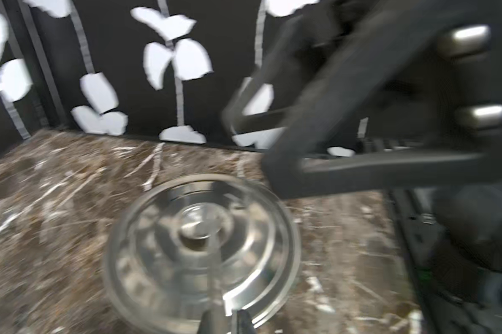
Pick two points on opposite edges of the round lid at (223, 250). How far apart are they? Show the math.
Physical span ≈ 25.6 cm
Edge pixels: (104, 276), (298, 235)
Span in the image = √((298 − 104)² + (276 − 235)²) = 198 px
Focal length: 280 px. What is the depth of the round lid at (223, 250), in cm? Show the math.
Depth = focal length × physical span / span in the image = 280 × 25.6 / 198 = 36.2 cm
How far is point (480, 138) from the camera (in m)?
0.079
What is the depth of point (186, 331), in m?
0.296
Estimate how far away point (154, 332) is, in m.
0.297
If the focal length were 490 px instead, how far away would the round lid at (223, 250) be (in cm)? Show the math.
Depth = focal length × physical span / span in the image = 490 × 25.6 / 198 = 63.4 cm
